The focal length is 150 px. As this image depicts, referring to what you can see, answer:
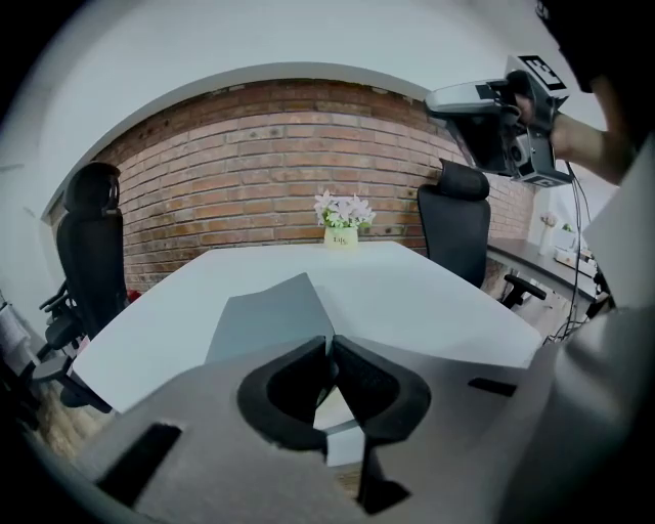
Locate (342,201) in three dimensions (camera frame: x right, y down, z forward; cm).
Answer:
(4.2, -19.2, 45.9)

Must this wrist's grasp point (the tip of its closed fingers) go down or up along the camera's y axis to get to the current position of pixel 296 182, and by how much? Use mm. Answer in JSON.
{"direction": "up", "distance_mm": 380}

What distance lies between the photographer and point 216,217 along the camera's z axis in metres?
0.573

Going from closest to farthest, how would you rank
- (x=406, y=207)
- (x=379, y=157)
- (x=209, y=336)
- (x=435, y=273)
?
(x=209, y=336) → (x=435, y=273) → (x=379, y=157) → (x=406, y=207)

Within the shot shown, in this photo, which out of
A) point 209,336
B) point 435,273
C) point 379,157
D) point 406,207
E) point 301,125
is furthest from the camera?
point 406,207

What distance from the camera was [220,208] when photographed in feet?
1.848

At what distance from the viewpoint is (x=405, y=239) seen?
74.6 centimetres

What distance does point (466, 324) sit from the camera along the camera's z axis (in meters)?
0.196

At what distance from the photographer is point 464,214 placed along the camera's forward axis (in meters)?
0.608

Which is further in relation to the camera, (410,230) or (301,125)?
(410,230)

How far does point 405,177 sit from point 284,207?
0.575 m

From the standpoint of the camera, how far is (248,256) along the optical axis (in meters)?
0.498

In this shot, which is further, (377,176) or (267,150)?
(377,176)

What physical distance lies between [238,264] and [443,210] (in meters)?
0.852

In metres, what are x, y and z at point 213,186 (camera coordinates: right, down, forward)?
(-0.486, -0.322, 0.525)

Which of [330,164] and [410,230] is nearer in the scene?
[330,164]

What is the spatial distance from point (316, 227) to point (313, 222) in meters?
0.026

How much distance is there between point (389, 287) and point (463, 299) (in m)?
0.162

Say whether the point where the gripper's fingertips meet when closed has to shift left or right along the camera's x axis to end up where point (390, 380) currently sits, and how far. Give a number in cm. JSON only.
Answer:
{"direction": "right", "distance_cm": 1.9}

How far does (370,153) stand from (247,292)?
0.699 m

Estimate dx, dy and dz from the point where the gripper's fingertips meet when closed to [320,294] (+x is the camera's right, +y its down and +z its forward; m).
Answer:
(-0.023, 0.008, 0.189)

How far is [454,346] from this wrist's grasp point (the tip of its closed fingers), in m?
0.189

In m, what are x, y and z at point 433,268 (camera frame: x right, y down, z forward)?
(0.302, 0.017, 0.397)

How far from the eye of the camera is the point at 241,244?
0.633 metres

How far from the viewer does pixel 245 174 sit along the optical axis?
534mm

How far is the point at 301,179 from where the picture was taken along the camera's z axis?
57.9 cm

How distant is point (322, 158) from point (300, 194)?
179 millimetres
